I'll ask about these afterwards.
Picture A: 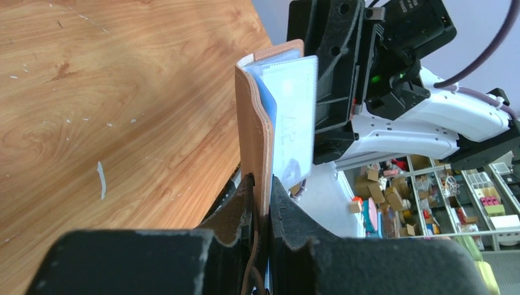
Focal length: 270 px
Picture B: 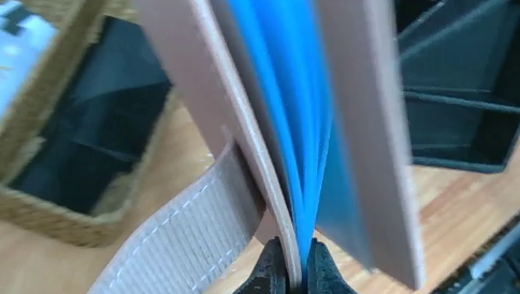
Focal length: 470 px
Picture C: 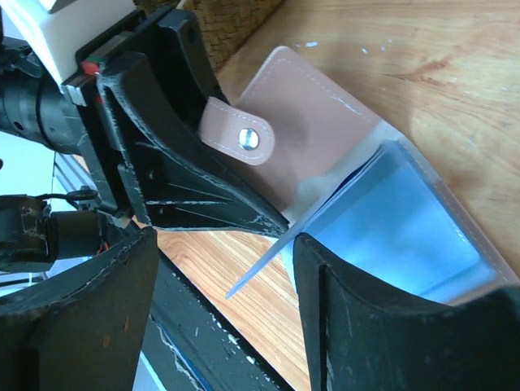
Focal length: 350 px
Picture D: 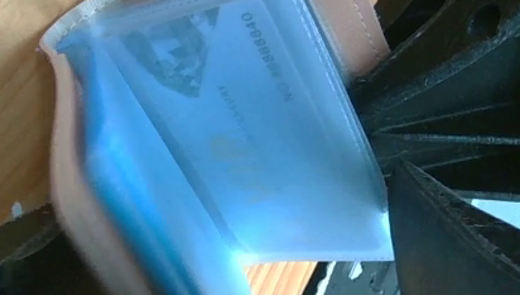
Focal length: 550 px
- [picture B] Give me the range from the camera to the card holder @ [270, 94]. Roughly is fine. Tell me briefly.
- It's about 93 mm away.
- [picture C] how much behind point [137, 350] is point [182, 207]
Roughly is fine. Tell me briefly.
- The gap is 86 mm.
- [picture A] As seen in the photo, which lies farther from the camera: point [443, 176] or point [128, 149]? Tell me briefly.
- Point [443, 176] sits farther back.
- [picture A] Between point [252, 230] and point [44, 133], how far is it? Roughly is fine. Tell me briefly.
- The distance is about 215 mm.
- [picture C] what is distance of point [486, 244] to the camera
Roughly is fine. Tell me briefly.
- Point [486, 244] sits about 152 mm away.
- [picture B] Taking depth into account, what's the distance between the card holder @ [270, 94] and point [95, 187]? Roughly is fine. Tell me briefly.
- Looks like 285 mm.
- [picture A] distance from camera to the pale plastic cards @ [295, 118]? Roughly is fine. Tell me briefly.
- The camera is 173 mm from the pale plastic cards @ [295, 118].
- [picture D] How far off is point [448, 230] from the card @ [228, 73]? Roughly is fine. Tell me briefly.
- I'd say 58 mm.
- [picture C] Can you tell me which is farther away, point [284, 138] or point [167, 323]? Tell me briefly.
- Point [167, 323].
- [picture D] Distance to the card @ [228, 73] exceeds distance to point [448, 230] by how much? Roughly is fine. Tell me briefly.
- by 23 mm
